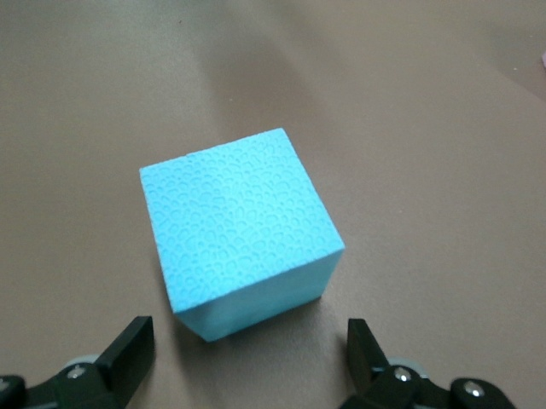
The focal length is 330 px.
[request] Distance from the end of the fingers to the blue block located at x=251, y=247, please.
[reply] about 6.8 centimetres
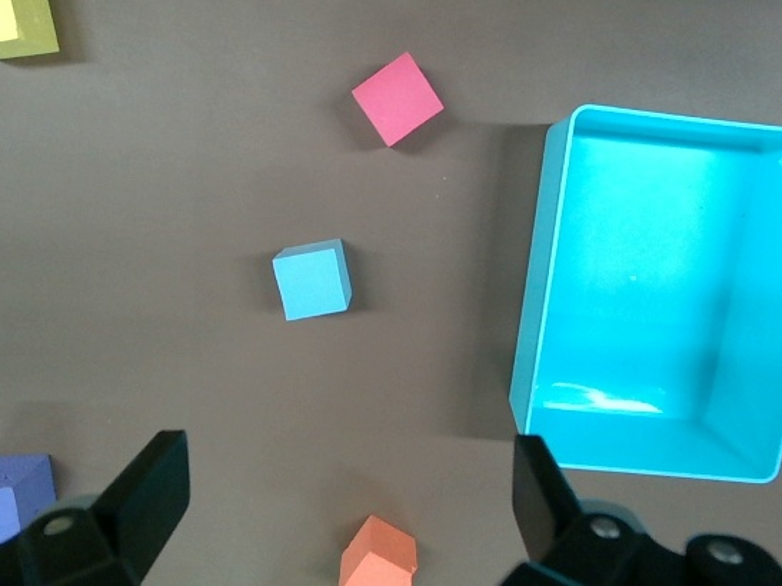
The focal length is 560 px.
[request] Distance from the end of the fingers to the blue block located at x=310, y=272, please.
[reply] about 34.8 centimetres
